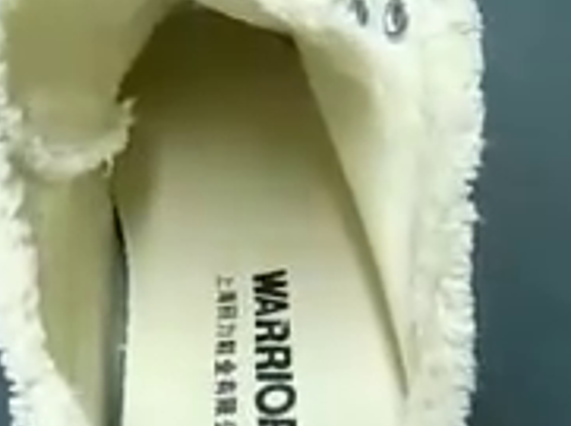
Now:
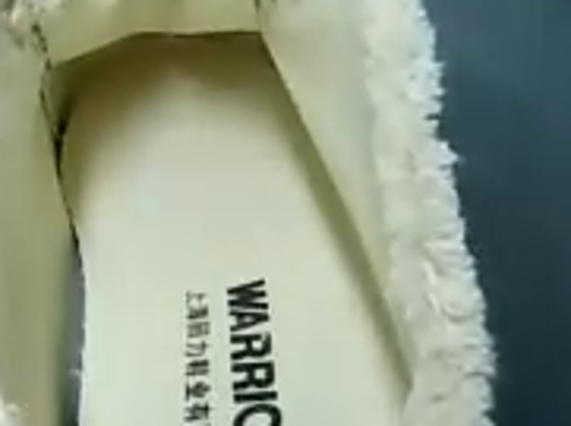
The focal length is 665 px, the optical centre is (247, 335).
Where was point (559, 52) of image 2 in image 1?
[566, 37]
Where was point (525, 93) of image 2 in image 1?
[526, 77]
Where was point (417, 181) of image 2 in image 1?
moved
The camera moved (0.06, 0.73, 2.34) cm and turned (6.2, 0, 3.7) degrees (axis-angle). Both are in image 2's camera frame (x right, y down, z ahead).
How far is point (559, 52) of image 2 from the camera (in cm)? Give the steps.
In image 1: (566, 37)
Lens distortion: too large to triangulate
Depth by eye ~ 26.5 cm
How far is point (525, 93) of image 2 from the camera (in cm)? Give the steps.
In image 1: (526, 77)
Lens distortion: too large to triangulate
Depth by eye ~ 23.7 cm
